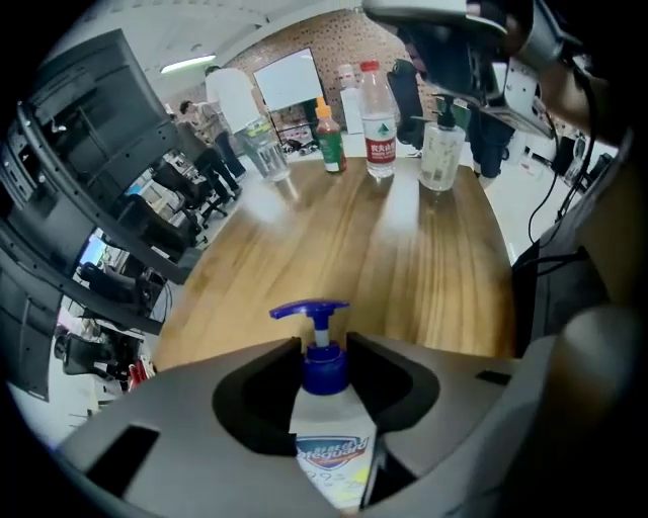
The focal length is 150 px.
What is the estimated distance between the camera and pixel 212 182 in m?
1.863

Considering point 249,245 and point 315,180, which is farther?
point 315,180

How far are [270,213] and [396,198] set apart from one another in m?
0.278

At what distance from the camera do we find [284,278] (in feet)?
0.780

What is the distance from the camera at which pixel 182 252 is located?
1.081 meters

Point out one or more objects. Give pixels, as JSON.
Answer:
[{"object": "pump bottle", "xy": [326, 450]}]

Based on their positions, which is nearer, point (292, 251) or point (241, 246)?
point (292, 251)

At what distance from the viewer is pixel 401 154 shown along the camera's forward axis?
173.6 centimetres

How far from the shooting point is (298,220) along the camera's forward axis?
307mm

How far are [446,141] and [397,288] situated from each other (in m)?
0.263

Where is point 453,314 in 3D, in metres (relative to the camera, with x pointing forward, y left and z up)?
(0.147, -0.159, -0.070)

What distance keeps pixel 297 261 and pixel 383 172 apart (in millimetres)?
276

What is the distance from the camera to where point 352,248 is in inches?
9.29

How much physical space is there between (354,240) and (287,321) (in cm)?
16.0

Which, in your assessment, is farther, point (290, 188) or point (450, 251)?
point (290, 188)

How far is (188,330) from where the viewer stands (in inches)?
9.00

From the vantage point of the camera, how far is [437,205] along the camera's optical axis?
9.33 inches

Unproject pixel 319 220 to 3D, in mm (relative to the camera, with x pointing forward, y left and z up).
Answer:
(289, 7, 71)
